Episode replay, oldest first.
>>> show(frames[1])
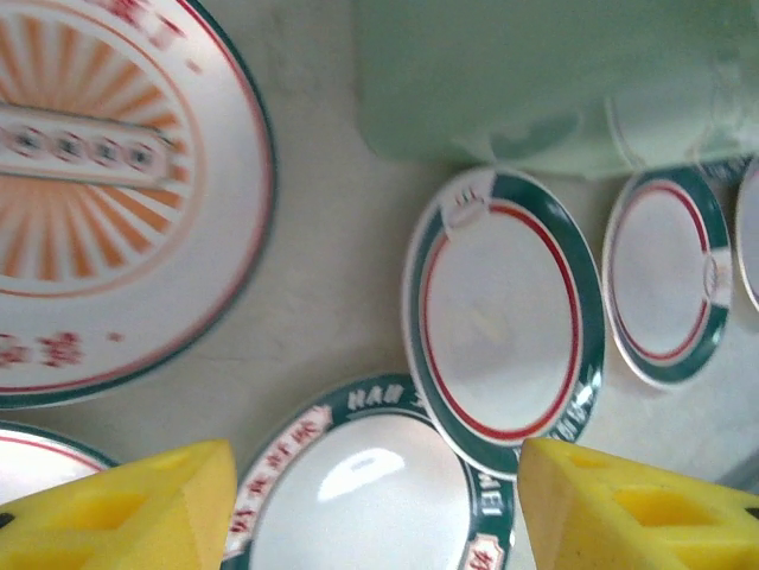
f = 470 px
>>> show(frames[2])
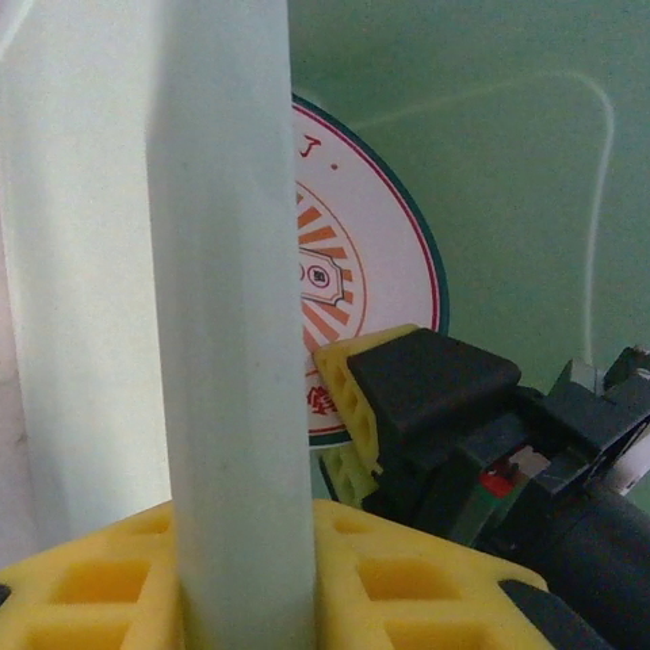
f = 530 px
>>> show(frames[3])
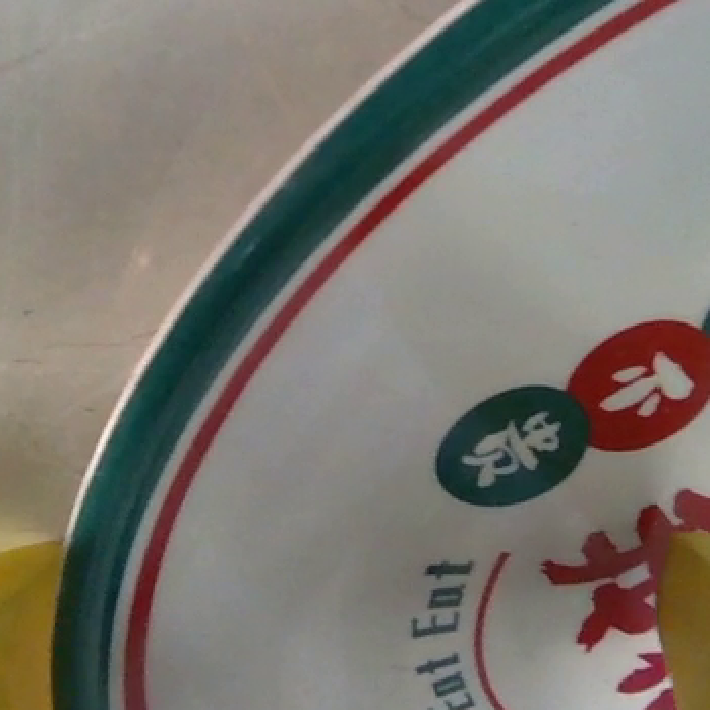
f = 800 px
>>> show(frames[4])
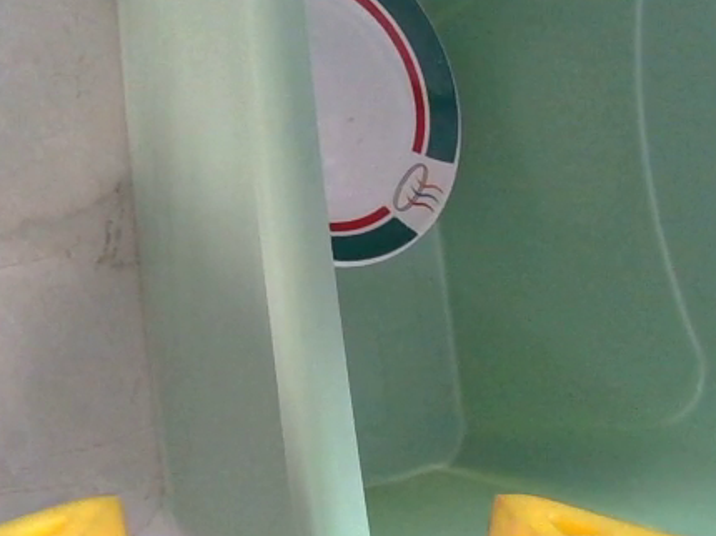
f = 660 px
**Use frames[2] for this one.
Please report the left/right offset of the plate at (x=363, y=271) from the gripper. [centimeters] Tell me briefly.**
It's 4.5 cm right.

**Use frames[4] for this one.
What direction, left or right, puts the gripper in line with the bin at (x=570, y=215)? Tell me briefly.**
The answer is right.

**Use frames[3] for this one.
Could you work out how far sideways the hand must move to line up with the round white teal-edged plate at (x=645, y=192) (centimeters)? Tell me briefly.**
Something like 2.3 cm right.

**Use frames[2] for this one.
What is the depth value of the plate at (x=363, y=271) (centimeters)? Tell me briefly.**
About 20.7 cm from the camera.

